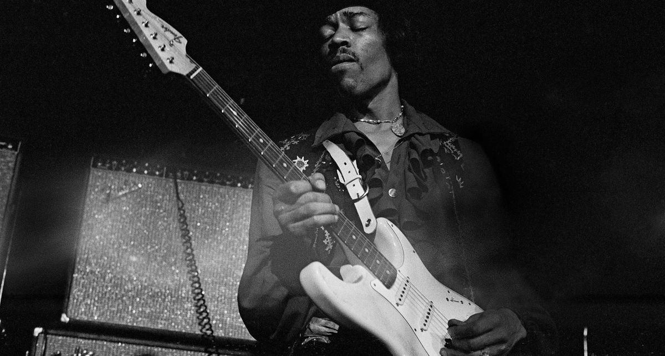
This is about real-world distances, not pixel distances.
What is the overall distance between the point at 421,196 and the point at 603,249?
2.88 ft

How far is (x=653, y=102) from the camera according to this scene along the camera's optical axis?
202 cm

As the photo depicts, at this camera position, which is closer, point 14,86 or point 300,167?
point 300,167

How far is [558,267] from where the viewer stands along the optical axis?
2.11m

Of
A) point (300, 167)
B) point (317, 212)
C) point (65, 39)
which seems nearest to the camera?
point (317, 212)

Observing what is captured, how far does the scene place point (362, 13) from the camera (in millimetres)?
1821

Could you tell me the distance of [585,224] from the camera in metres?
2.11

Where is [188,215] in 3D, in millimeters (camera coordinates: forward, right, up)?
(2102, -502, -132)

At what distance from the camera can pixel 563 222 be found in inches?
84.8

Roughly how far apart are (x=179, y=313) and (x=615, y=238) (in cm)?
149

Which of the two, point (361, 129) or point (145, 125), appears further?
point (145, 125)

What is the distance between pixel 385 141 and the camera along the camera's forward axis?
5.57 ft

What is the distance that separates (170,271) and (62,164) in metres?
0.52

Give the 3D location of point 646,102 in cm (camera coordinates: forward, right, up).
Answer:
(203, 106, 26)

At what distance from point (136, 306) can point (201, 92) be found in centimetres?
95

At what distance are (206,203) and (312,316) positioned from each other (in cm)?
90

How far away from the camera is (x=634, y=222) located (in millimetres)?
2033

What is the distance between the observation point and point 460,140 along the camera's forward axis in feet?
5.72

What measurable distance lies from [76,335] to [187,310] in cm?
34

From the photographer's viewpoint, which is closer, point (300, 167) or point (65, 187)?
point (300, 167)

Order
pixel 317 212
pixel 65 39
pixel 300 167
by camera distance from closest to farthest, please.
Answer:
pixel 317 212 < pixel 300 167 < pixel 65 39

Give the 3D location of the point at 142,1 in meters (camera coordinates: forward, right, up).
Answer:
(1.38, -0.44, 0.41)

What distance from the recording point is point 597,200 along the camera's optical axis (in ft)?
6.89
